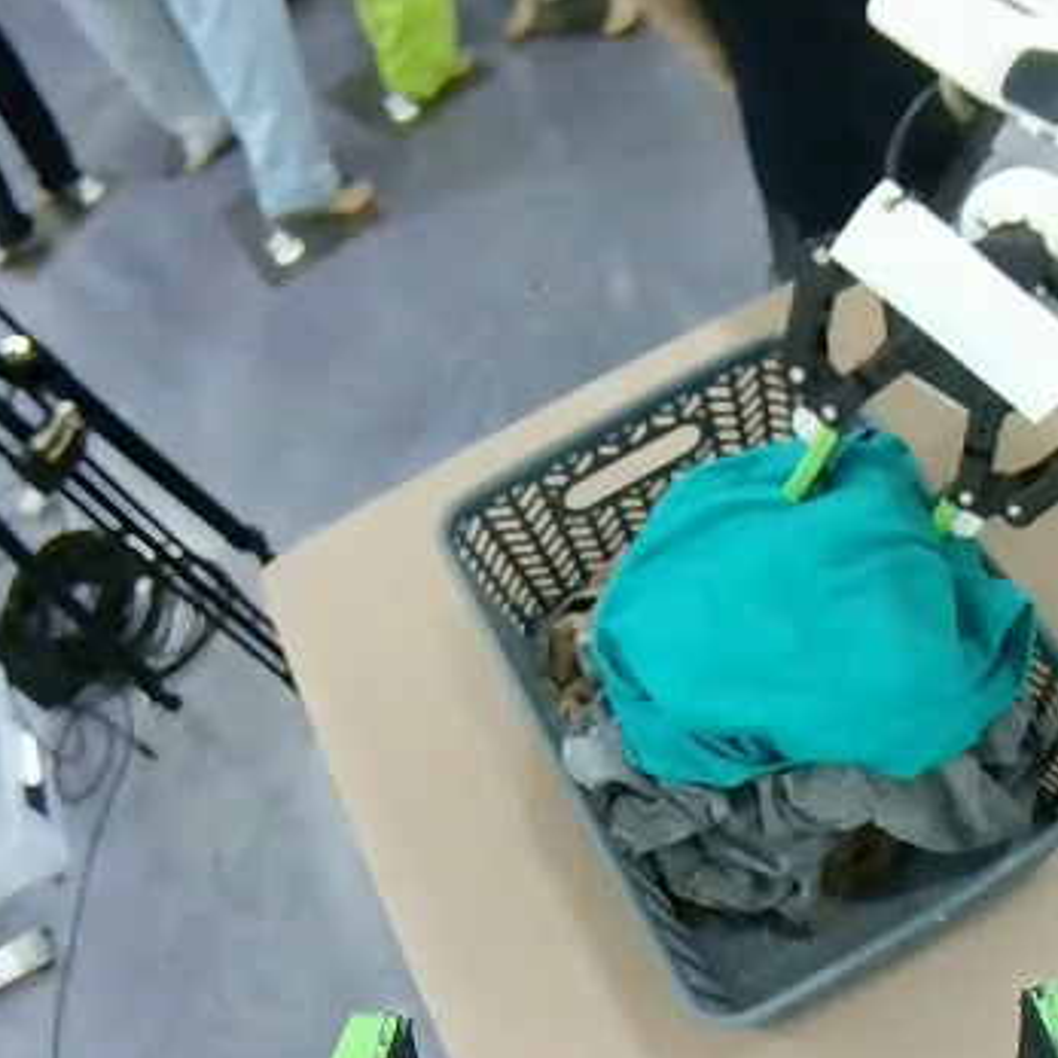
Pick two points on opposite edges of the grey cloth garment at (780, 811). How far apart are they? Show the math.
True size ≈ 19.8 cm
Edges: (598, 810), (1028, 813)
Apparent size = √((1028 − 598)² + (813 − 810)²) = 430 px
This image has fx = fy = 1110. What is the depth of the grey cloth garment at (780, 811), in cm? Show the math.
Depth = focal length × true size / apparent size = 1110 × 19.8 / 430 = 51.1 cm
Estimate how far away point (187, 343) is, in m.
2.081
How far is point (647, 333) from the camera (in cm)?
184.4
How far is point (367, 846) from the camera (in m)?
0.627
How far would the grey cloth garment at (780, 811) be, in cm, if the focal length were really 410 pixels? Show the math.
Depth = focal length × true size / apparent size = 410 × 19.8 / 430 = 18.9 cm
